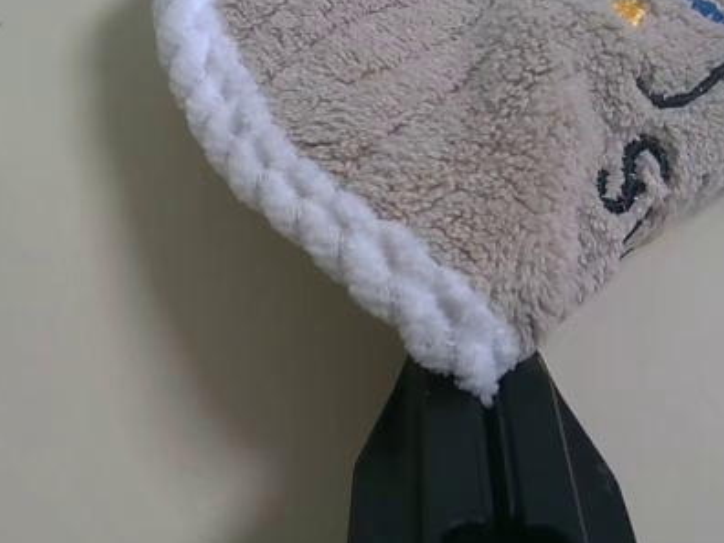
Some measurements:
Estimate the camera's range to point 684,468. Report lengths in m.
0.119 metres
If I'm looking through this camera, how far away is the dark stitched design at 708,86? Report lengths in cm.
11.7 centimetres
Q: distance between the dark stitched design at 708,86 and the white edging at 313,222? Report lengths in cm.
6.8 centimetres
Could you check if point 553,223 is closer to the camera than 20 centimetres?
yes
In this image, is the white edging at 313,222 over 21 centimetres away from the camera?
no
